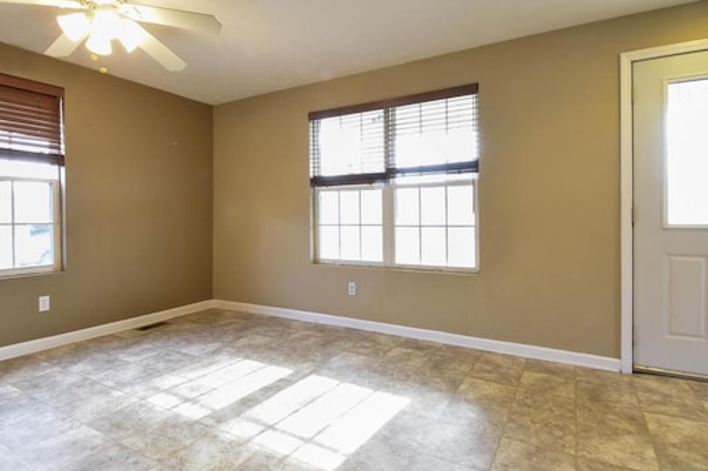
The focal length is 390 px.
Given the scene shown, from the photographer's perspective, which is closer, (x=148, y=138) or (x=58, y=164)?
(x=58, y=164)

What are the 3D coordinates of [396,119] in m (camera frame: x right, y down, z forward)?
(0.40, -1.12, 3.73)

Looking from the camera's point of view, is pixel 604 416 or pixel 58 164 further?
pixel 58 164

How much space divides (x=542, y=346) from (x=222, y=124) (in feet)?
13.8

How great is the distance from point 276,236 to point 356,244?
1.00 metres

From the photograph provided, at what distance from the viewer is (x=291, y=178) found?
4353 millimetres

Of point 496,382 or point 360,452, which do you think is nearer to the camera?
point 360,452

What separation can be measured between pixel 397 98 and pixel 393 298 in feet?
6.27

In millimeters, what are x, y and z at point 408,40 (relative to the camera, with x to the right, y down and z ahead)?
(443, -1599, 3177)

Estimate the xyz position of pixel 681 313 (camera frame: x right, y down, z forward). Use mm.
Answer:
(2266, 536, 2795)

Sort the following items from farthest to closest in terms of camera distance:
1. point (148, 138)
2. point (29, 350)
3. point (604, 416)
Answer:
point (148, 138) → point (29, 350) → point (604, 416)

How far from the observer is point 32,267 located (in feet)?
11.0

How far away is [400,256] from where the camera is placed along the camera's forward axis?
3.85 meters

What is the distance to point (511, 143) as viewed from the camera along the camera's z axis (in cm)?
324

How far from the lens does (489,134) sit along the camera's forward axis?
331 centimetres

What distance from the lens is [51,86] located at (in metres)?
3.35

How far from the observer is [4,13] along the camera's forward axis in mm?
2599

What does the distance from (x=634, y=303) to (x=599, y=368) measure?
0.54 metres

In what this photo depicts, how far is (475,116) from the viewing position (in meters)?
3.37

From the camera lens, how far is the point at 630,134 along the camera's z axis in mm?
2842

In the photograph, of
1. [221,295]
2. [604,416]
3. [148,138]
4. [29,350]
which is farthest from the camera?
[221,295]

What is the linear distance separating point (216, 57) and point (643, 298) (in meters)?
3.91

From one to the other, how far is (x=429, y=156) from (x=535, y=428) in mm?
2297
